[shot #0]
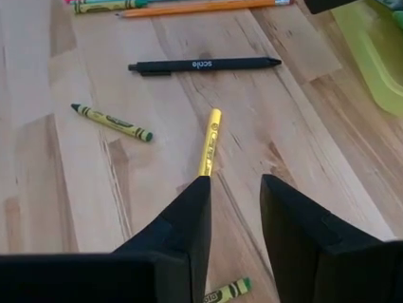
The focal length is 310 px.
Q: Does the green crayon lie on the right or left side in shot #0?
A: left
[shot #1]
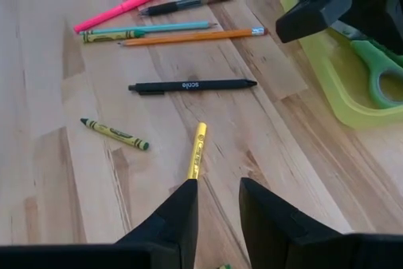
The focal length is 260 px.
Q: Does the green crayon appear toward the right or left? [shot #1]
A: left
